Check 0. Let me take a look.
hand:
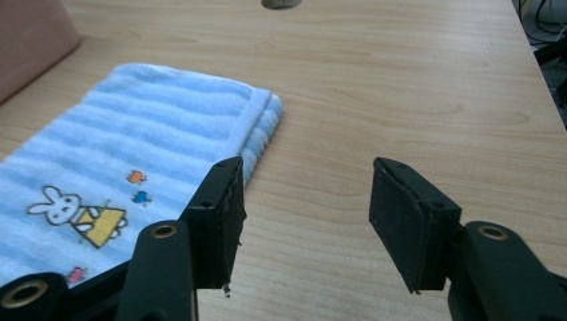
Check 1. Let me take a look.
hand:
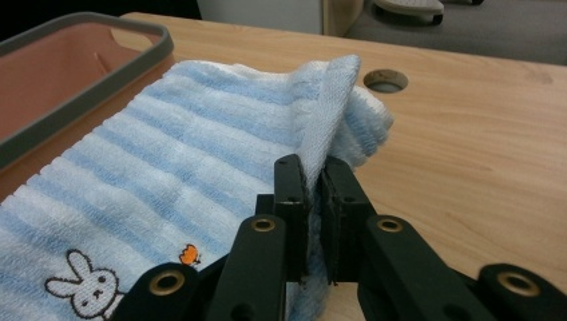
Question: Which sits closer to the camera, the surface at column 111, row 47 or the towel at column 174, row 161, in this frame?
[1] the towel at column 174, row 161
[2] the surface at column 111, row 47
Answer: 1

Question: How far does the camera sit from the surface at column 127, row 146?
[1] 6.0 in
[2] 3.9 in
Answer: 1

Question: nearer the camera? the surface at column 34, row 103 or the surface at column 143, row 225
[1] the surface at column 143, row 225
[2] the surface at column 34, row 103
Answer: 1

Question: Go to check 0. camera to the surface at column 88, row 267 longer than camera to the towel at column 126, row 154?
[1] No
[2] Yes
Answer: 1

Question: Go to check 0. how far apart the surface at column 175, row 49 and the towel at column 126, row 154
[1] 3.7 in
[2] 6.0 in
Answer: 2

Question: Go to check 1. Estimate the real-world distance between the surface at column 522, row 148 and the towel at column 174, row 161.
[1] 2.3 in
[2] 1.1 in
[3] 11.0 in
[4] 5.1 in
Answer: 3

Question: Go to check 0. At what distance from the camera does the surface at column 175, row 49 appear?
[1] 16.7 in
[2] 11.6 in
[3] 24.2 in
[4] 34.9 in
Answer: 2

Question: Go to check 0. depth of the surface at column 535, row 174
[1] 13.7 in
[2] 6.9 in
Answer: 2

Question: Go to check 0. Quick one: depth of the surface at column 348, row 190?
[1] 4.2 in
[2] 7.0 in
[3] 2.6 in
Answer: 2

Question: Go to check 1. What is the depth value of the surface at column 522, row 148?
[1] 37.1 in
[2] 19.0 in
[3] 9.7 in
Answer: 3

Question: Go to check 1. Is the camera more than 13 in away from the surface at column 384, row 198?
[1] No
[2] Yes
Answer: 1

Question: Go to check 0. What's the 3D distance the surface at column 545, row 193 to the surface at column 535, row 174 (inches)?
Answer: 0.5 in

